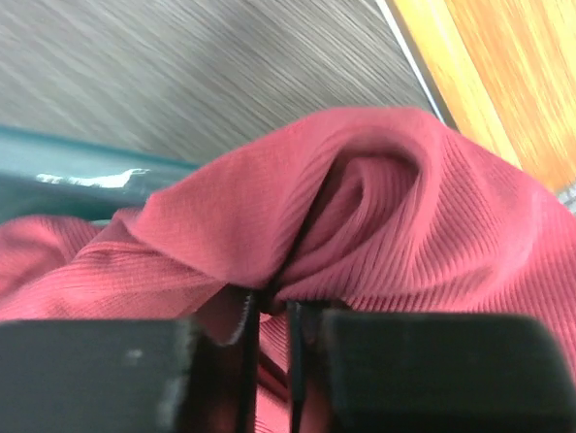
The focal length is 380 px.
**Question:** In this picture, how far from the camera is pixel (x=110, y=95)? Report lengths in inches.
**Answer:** About 6.9 inches

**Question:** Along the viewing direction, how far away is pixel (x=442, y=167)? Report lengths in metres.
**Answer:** About 0.113 metres

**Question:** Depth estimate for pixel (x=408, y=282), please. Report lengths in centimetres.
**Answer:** About 10.7 centimetres

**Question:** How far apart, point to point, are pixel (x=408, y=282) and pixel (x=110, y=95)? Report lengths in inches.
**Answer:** About 6.1 inches

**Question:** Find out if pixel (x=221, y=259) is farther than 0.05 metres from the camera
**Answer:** Yes

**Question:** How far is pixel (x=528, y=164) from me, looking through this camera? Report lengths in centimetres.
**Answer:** About 18.8 centimetres

